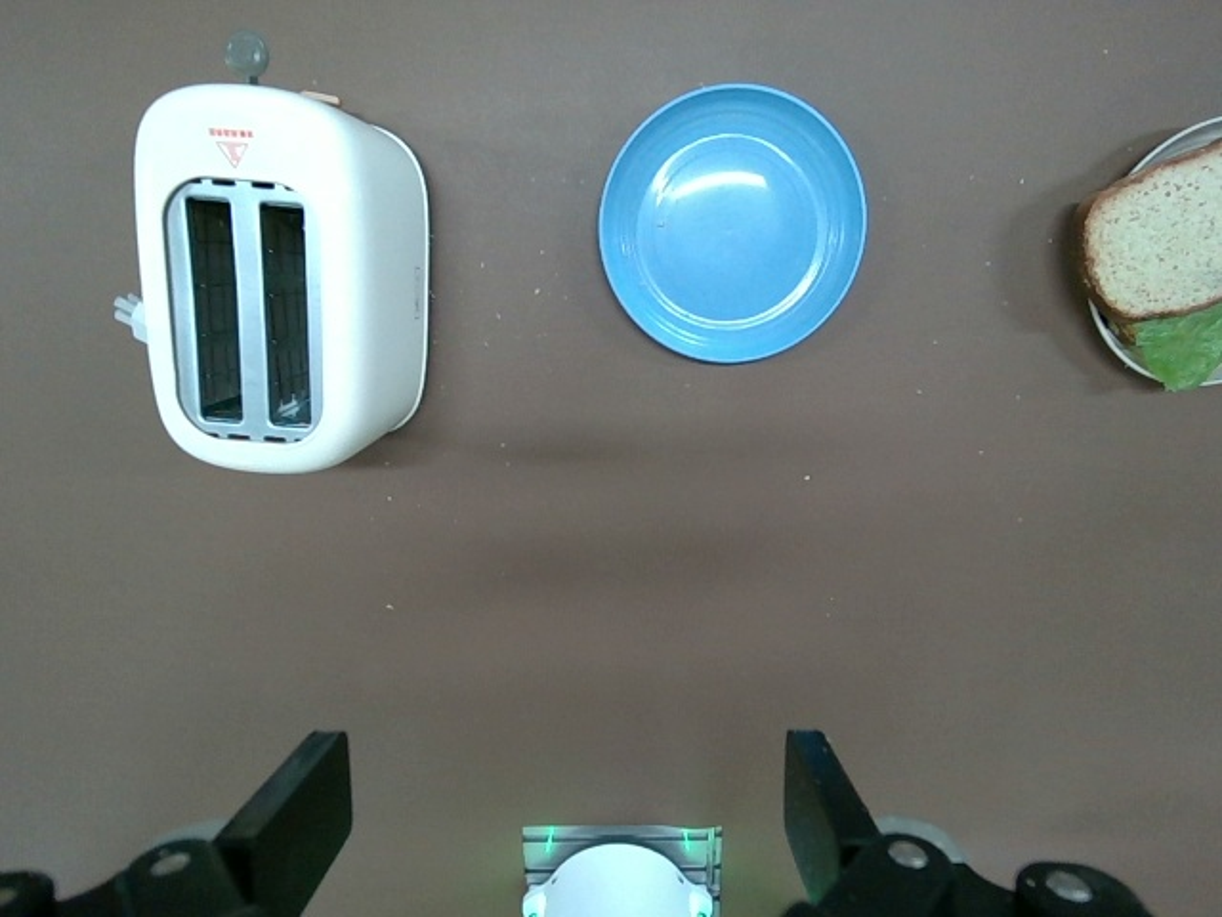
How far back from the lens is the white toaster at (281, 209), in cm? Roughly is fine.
44cm
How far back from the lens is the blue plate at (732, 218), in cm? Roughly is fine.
56cm
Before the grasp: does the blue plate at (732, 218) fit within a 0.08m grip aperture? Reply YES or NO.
NO
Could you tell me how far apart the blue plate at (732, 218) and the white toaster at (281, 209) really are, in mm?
315mm
